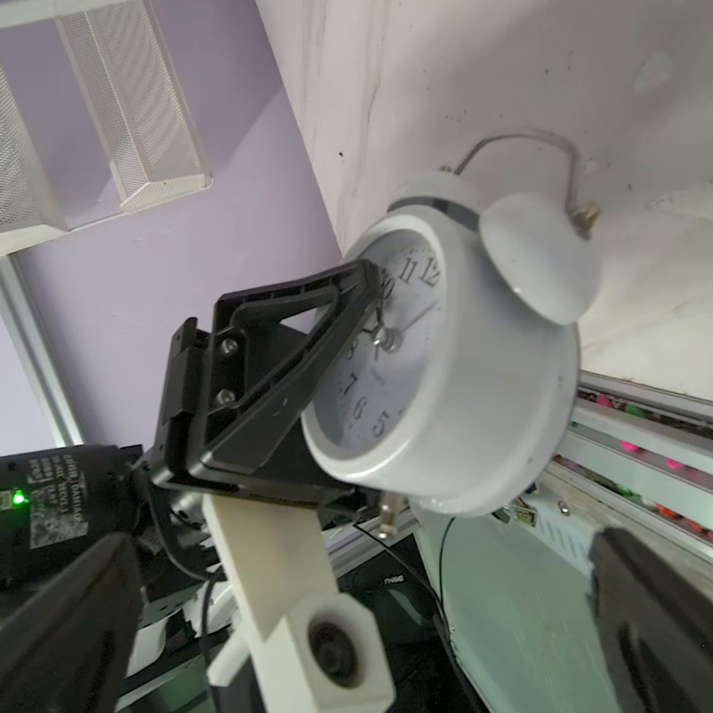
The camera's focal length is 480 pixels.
**Would the centre of the photo get closer to the sticker at pixel column 56, row 488 if the sticker at pixel column 56, row 488 were nudged slightly rightward?
A. yes B. no**
A

**Which statement about distance from the camera is true: the sticker at pixel column 56, row 488 is nearer or the white twin-bell clock at pixel column 468, row 433 is nearer?
A. the sticker is nearer B. the white twin-bell clock is nearer**
B

**If the gripper drifted off the white twin-bell clock at pixel column 468, row 433 and ended up over the sticker at pixel column 56, row 488, which way did it drift, right or left?
A. right B. left**
B

**To focus on the sticker at pixel column 56, row 488 instead of the white twin-bell clock at pixel column 468, row 433, should a photographer set the lens nearer or farther?
A. nearer B. farther**
B

